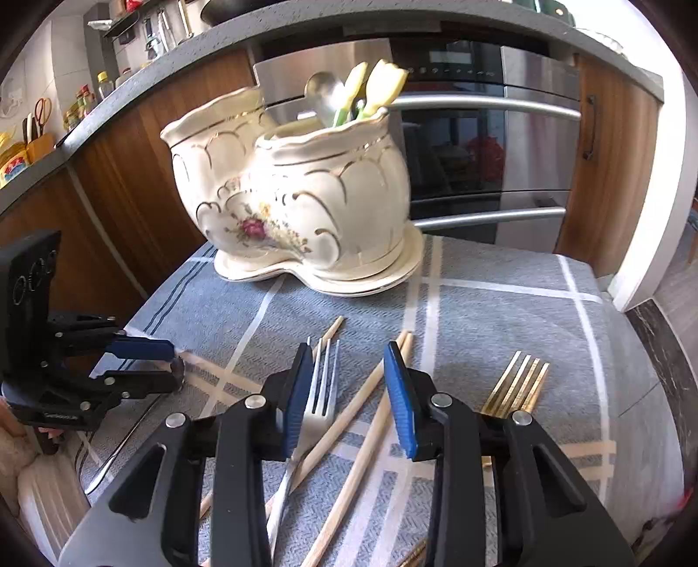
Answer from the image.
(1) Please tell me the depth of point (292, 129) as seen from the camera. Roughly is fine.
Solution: approx. 16 cm
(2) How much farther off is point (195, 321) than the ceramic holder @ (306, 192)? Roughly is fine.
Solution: approx. 8 cm
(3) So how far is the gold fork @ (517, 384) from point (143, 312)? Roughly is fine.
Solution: approx. 34 cm
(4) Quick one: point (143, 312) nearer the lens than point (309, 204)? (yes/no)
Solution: no
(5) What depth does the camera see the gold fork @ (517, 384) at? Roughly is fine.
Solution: approx. 12 cm
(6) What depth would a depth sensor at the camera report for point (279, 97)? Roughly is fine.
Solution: approx. 32 cm
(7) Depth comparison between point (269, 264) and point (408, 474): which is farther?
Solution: point (269, 264)
